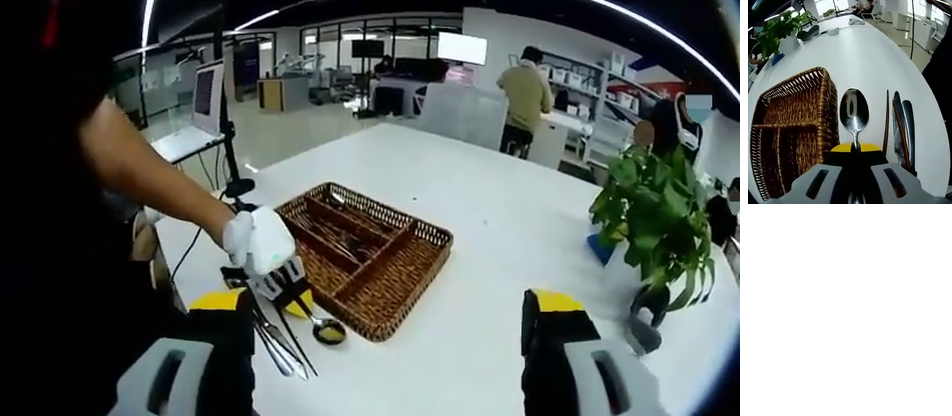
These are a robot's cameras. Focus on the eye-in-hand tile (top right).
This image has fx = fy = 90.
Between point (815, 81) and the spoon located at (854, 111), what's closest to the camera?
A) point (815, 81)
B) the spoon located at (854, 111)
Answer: B
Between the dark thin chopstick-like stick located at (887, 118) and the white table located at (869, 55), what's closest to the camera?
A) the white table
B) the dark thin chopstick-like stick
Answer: B
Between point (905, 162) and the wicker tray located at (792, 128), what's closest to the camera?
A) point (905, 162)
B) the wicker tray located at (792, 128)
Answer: A
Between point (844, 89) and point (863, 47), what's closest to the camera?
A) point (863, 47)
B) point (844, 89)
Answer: B
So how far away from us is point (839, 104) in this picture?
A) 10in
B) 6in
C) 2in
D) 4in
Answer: B
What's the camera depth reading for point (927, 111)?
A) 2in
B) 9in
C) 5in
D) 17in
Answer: C
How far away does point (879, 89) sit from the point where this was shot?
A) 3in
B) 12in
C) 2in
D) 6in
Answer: D
